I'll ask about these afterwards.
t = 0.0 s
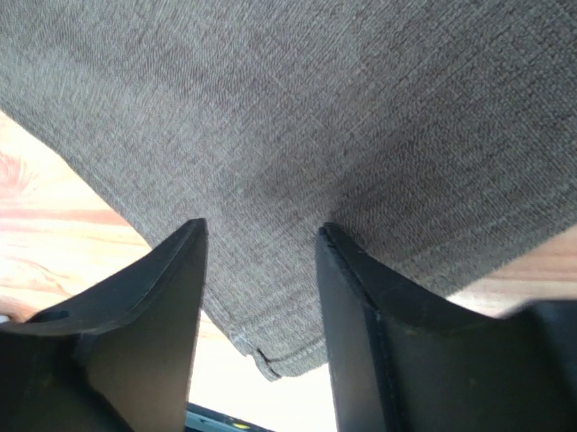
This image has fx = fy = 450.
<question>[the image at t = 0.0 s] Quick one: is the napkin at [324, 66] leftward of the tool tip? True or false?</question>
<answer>false</answer>
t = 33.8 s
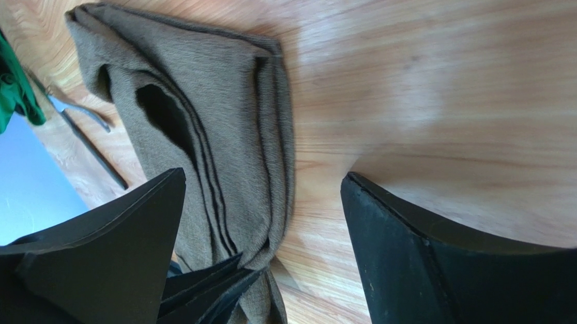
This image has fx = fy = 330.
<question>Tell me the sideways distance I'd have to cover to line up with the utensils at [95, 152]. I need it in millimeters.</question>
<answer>left: 220</answer>
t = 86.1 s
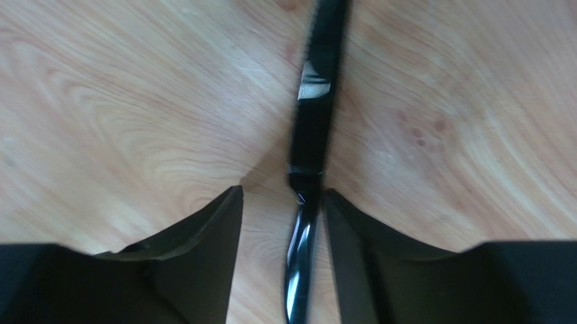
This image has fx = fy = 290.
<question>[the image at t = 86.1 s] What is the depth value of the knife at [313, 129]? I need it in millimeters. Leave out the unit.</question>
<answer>141</answer>
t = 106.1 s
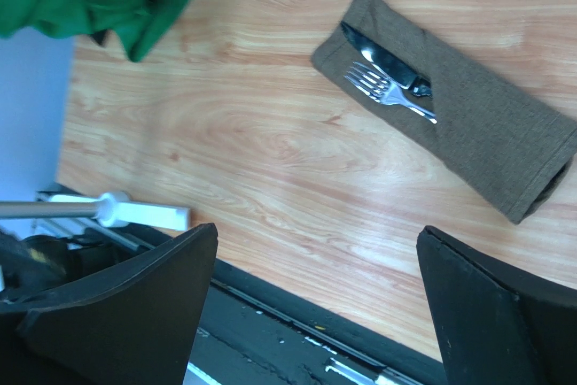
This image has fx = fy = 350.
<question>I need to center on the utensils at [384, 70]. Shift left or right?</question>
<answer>right</answer>
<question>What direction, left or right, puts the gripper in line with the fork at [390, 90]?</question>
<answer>right</answer>
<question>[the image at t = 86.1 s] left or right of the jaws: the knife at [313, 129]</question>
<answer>right</answer>
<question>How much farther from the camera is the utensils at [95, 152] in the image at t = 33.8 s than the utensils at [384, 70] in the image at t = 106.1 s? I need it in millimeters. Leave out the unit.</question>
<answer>97</answer>
